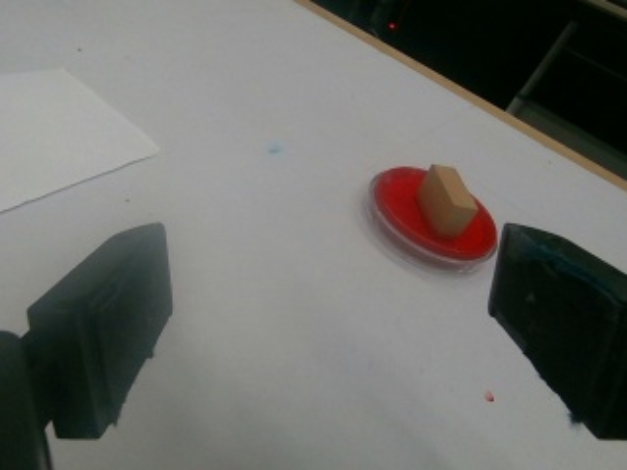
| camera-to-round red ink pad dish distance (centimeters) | 22.8 |
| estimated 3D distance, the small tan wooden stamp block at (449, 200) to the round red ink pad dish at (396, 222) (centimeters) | 2.9 |
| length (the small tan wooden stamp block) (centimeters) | 3.8 |
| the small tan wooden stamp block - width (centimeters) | 2.5 |
